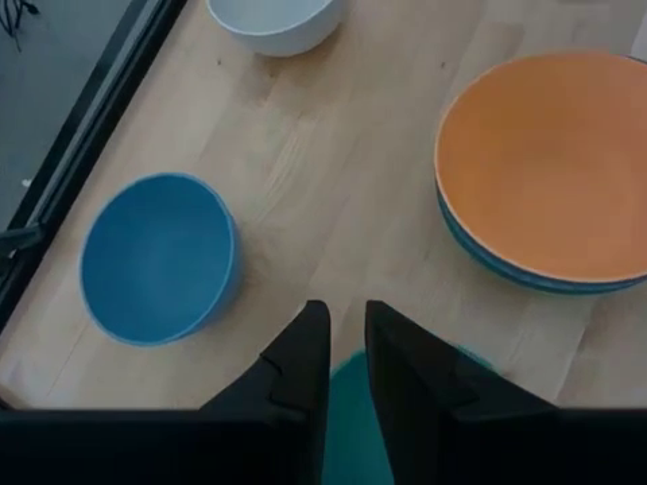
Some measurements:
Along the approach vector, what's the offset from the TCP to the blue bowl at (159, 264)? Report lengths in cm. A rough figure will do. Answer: 30 centimetres in the pointing direction.
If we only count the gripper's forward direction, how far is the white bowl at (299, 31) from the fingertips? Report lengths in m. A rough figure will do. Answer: 0.34 metres from the fingertips.
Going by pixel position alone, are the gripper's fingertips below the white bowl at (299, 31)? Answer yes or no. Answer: Yes.
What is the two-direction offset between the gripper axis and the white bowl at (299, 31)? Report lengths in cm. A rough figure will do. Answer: The gripper should go 2 centimetres left and 10 centimetres up.
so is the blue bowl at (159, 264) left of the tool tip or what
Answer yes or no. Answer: yes
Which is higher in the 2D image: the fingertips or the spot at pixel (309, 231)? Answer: The spot at pixel (309, 231) is higher in the 2D image.
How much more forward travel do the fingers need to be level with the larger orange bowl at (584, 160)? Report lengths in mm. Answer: Around 238 millimetres forward.
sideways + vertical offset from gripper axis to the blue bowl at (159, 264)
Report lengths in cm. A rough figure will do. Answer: Aligning the claw with the blue bowl at (159, 264) in the gripper's frame takes 16 centimetres left and 11 centimetres down.
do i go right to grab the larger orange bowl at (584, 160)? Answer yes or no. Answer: yes
